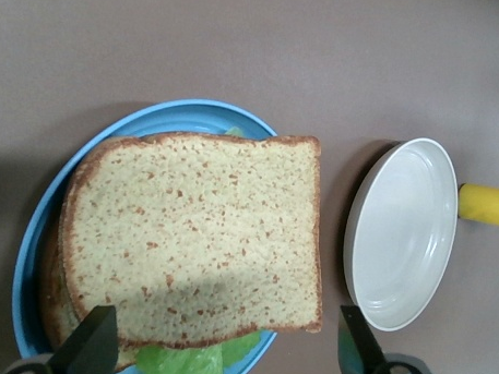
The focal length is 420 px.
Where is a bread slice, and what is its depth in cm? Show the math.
Position in the image: (189, 230)
Edge pixels: (60, 242), (317, 238)
Apparent size = √((317 - 60)² + (242 - 238)²) = 257 px
Actual size ≈ 13.9 cm
Depth = focal length · actual size / apparent size = 420 · 13.9 / 257 = 22.7 cm
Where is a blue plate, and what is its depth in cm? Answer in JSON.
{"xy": [209, 116], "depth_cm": 26.6}
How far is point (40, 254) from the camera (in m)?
0.209
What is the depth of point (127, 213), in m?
0.208
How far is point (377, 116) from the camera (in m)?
0.412
